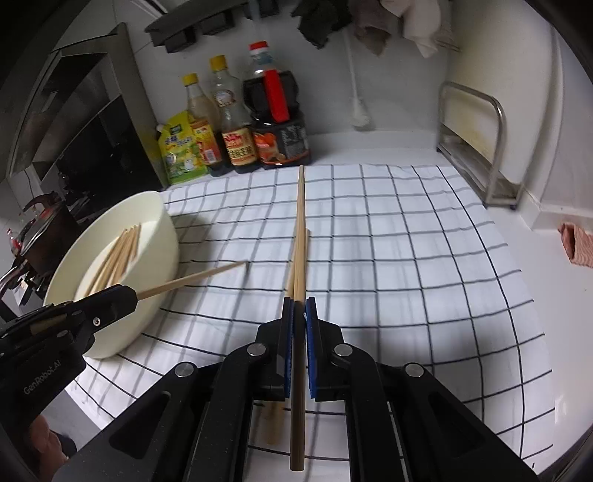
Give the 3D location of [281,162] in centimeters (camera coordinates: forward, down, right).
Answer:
(38.9, -16.3, -2.9)

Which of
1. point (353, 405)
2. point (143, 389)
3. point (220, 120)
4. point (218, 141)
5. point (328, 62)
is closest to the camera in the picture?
point (353, 405)

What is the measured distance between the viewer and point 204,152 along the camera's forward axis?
42.3cm

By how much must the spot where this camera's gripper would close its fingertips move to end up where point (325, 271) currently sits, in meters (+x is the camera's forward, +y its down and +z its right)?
(0.108, -0.017, 0.027)

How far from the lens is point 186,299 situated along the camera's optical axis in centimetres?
24.4

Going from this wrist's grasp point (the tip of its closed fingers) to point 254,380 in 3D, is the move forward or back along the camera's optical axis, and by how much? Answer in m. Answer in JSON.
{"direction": "back", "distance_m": 0.063}

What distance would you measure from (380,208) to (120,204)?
0.441 metres

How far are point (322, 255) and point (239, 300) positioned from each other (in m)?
0.103

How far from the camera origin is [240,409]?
0.162 ft

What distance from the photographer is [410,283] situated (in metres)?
0.206

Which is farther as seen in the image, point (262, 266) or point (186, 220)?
point (186, 220)

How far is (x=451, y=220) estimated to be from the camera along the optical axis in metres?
0.241

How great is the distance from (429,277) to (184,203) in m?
0.422

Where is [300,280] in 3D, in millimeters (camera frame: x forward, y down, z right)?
(132, 16, 1)

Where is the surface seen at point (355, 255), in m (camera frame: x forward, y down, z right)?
(0.245, 0.003, 0.063)

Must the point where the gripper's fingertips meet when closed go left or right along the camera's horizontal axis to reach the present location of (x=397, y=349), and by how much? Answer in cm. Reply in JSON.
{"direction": "right", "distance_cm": 8.2}

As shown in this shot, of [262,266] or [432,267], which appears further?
[262,266]

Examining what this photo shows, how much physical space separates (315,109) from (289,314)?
1.436 ft

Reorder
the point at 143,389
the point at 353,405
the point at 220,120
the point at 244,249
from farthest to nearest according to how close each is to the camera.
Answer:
the point at 220,120, the point at 244,249, the point at 143,389, the point at 353,405

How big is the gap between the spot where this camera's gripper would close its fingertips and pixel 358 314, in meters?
0.089

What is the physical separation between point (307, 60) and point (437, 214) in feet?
1.184

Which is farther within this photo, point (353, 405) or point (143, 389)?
point (143, 389)

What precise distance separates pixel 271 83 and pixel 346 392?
0.389 meters

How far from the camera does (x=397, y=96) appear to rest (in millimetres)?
345

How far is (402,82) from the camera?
12.60 inches

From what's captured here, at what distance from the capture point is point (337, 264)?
0.790ft

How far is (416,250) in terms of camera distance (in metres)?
0.229
